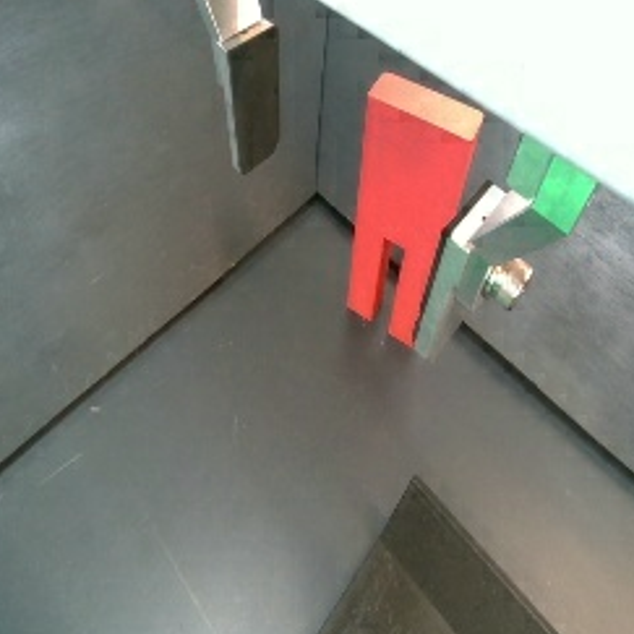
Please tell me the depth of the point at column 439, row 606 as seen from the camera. 24.4 cm
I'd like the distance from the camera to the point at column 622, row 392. 28.7 cm
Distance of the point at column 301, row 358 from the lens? 33.1 cm
